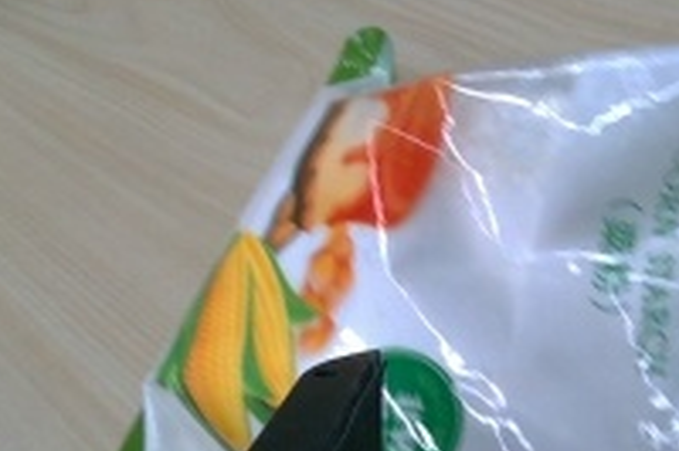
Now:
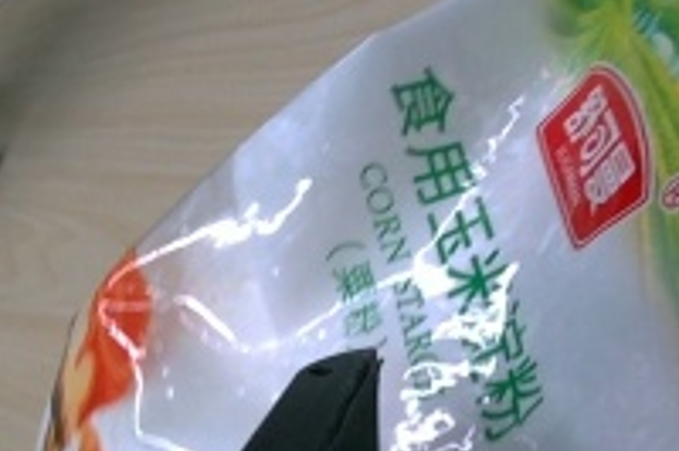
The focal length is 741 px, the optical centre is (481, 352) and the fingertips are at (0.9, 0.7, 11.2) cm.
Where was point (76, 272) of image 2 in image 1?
[174, 37]
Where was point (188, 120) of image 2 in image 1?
out of view
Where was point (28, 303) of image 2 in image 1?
[107, 49]
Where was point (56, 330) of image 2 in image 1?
[145, 91]
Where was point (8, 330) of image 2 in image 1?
[78, 68]
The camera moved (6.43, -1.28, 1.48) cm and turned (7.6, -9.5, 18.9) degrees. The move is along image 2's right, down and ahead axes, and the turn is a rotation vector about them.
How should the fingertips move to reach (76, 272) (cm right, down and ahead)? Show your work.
Same point in image 1: (174, 37)
Lens distortion: small
Without the rotation = (174, 37) rotated by (-7.6, 9.5, -18.9) degrees = (256, 245)
Shift in x = 256 - 76 = 180 px
Pixels from centre = 256 - 481 = -225 px
Depth = (focal length * move right - pixels from centre * move ahead) / shift = (741 * 6.43 - (-225) * 1.48) / 180 = (4764.63 - (-333)) / 180 = 5097.63 / 180 = 28.3 cm
Right of the camera = (x - centre x) * depth / focal length = (76 - 481) * 28.3 / 741 = -15.5 cm
Down from the camera = (y - centre y) * depth / focal length = (272 - 352) * 28.3 / 741 = -3.1 cm
From the fingertips = (right, down, depth) - fingertips = (-15.5, -3.1, 28.3) - (0.9, 0.7, 11.2) = (-16.4, -3.8, 17.1) cm
Between the fingers? no
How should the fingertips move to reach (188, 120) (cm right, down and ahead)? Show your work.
Same point in image 1: out of view, so can't triangulate
Estimated depth ≈ 29.9 cm
Right of the camera = (x - centre x) * depth / focal length = (188 - 481) * 29.9 / 741 = -11.8 cm
Down from the camera = (y - centre y) * depth / focal length = (120 - 352) * 29.9 / 741 = -9.4 cm
From the fingertips = (right, down, depth) - fingertips = (-11.8, -9.4, 29.9) - (0.9, 0.7, 11.2) = (-12.7, -10.1, 18.7) cm
Between the fingers? no
